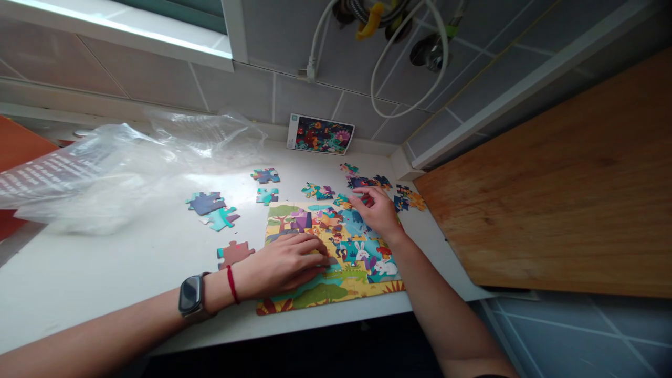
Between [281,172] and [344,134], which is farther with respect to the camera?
[344,134]

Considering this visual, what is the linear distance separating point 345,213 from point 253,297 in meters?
0.241

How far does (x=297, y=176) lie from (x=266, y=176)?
0.242ft

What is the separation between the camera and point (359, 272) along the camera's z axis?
0.305 m

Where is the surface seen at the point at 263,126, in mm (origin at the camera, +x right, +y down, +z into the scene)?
(-186, -208, 447)

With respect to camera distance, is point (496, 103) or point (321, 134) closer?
point (496, 103)

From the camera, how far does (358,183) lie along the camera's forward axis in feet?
1.459

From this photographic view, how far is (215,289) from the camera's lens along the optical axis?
19.9 centimetres

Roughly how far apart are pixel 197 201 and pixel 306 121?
1.141ft

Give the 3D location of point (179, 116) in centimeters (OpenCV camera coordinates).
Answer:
(-31.2, -18.2, 33.3)

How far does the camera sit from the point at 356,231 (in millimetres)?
359

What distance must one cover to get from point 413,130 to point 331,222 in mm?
444

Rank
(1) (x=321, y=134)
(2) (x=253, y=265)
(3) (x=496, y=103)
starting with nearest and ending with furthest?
(2) (x=253, y=265), (3) (x=496, y=103), (1) (x=321, y=134)

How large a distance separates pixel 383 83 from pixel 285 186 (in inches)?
14.93

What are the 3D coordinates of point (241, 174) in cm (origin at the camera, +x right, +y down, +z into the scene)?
(-20.8, -2.8, 38.0)

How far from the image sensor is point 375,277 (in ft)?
0.999

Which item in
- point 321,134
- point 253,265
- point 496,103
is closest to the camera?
point 253,265

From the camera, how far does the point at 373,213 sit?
0.308 meters

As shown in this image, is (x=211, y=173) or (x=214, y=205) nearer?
(x=214, y=205)

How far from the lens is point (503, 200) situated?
1.098 ft

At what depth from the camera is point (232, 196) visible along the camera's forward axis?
34.1 centimetres

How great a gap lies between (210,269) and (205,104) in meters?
0.453

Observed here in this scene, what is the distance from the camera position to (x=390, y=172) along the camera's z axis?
548mm
